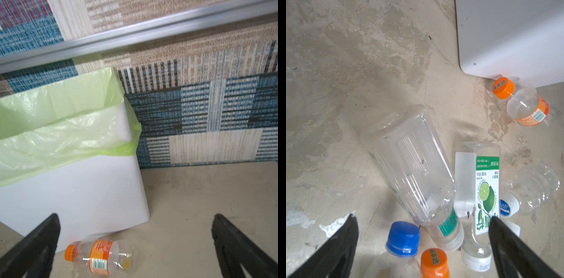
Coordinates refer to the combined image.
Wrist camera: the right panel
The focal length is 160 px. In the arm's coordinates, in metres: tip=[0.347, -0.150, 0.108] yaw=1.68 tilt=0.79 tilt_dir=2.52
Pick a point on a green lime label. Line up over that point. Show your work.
Green lime label: pixel (486, 192)
Going straight down, the gripper lands at: (374, 191)
Error right in the picture ≈ 0.142 m
Error up in the picture ≈ -0.015 m
Picture right, in the arm's axes = (cos(yaw), sin(yaw)) = (cos(1.68), sin(1.68)) = (-0.109, 0.994)
Picture up, in the arm's axes = (-sin(yaw), cos(yaw)) = (-0.994, -0.109)
Move = error right × picture right + error up × picture up = 0.142 × (-0.109, 0.994) + (-0.015) × (-0.994, -0.109) = (-0.001, 0.143) m
Goal = tip + move = (0.347, -0.150) + (-0.001, 0.143) = (0.346, -0.007) m
Length of the move = √((-0.001)² + 0.143²) = 0.143 m
Lined up before moving (within 0.02 m)? 0.143 ≥ 0.02, so no
